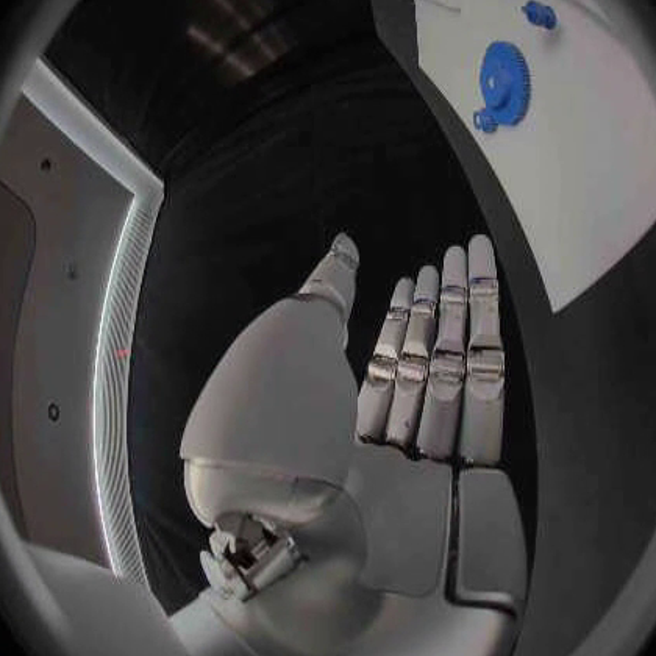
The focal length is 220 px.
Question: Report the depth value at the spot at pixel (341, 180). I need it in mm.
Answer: 809 mm.

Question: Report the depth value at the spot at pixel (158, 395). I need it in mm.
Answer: 1035 mm.

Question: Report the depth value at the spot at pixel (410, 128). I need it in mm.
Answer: 739 mm.

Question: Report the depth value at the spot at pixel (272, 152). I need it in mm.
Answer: 1027 mm.

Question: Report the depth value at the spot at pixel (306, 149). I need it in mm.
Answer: 927 mm.

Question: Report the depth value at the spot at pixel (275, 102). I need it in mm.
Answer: 1157 mm.

